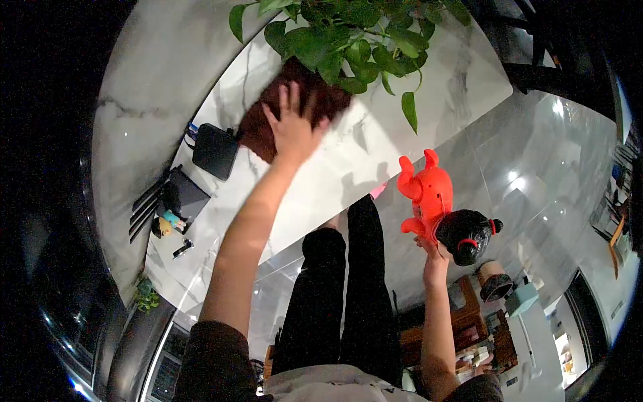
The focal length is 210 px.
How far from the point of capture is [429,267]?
1.000 ft

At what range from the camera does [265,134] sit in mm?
376

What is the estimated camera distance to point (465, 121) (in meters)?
0.327

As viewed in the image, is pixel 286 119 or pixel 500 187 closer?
pixel 286 119

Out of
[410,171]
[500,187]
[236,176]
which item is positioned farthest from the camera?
[500,187]

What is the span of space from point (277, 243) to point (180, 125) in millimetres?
388

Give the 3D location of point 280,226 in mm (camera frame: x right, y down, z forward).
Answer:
(-127, 47, 487)

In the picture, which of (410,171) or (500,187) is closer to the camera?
(410,171)

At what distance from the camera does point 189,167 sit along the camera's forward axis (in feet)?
1.365

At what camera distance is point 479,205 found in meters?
0.852

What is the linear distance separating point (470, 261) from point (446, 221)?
0.209ft

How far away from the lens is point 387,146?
1.231 feet

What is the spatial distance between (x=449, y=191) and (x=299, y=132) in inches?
10.25

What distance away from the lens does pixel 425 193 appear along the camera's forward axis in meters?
0.258

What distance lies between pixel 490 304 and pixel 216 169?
63.62 inches

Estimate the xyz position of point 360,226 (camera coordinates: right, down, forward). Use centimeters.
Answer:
(10.7, 7.7, 79.0)

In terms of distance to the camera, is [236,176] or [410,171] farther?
[236,176]

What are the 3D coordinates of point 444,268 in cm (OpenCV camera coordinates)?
(18.1, 9.9, 28.8)

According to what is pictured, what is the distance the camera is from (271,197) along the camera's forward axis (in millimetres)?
306

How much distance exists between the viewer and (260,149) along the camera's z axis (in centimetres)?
39.5

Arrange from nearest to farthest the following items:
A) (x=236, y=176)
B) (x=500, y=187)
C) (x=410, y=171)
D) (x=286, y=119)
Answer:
1. (x=410, y=171)
2. (x=286, y=119)
3. (x=236, y=176)
4. (x=500, y=187)

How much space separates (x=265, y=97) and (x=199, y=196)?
0.320 m

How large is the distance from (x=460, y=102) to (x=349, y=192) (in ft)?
1.000
